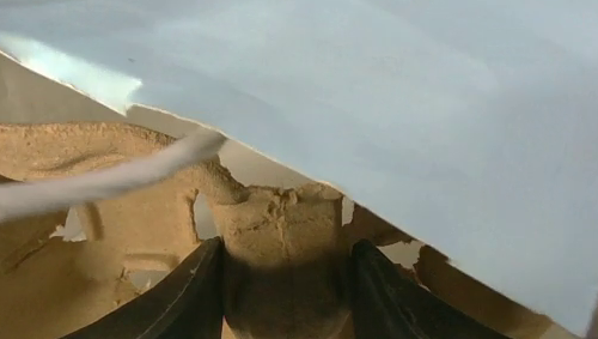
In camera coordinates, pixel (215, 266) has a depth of 12.3 centimeters.
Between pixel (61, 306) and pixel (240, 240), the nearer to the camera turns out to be pixel (240, 240).
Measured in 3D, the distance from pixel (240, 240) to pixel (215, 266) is 1.0 centimeters.
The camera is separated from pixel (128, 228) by 16.1 centimeters.
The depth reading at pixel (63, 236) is 16.7 centimeters.
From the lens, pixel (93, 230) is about 16.3 centimeters away.
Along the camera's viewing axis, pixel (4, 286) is 15.0 centimeters out.
